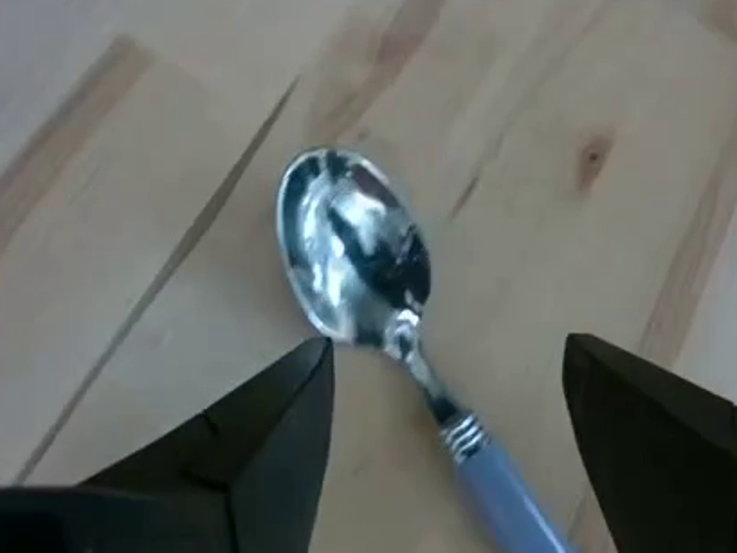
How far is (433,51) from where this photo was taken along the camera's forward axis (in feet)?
0.556

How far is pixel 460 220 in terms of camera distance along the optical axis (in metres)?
0.161

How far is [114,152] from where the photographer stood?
0.150 metres

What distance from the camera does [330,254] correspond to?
0.136m

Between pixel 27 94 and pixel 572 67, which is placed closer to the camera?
pixel 27 94

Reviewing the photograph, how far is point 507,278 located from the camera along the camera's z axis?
0.525ft

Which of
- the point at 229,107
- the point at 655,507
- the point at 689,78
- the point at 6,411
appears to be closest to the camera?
the point at 655,507

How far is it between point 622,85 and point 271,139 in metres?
0.109

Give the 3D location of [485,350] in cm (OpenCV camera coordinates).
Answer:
(3.1, 2.0, 15.5)

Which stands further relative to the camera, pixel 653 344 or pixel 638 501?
pixel 653 344

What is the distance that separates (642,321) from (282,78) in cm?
12.2

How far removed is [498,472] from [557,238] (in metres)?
0.067

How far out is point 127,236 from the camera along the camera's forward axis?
147 mm

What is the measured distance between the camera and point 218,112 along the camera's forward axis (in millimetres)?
157

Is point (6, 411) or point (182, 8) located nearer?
point (6, 411)

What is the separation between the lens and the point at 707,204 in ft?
0.572

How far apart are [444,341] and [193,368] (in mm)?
63

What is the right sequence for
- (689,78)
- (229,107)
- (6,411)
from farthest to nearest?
(689,78) → (229,107) → (6,411)

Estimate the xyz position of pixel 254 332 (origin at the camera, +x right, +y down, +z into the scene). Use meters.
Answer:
(-0.028, 0.014, 0.147)

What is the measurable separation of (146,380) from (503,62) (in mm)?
132

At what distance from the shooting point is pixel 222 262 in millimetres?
149

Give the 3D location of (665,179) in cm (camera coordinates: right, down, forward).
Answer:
(9.1, -3.0, 17.4)
